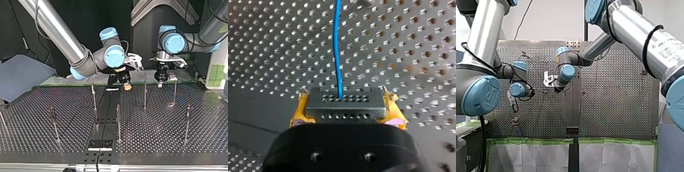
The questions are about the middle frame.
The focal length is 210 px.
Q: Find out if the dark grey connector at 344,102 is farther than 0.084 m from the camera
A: Yep.
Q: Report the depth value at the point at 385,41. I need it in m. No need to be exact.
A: Roughly 0.28 m.
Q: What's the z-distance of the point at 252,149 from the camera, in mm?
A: Roughly 401 mm.
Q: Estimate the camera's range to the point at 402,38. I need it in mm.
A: Roughly 272 mm.
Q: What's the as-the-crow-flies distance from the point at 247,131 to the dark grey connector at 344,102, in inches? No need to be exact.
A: Roughly 13 in.
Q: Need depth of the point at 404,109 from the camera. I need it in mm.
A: Roughly 288 mm.
